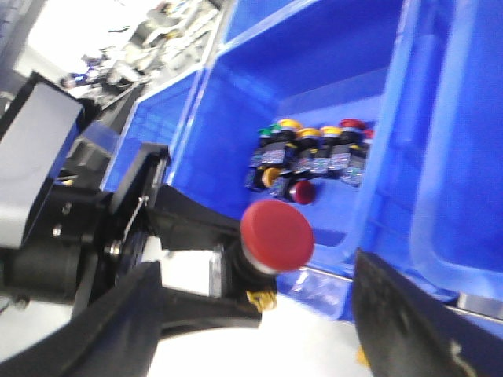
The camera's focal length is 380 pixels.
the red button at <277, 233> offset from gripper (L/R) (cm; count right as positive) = 1
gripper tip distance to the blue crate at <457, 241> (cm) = 19
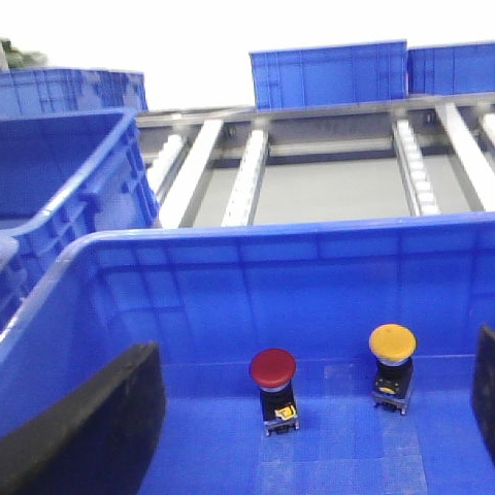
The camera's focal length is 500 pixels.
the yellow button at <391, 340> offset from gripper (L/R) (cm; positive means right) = 7
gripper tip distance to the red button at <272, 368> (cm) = 31
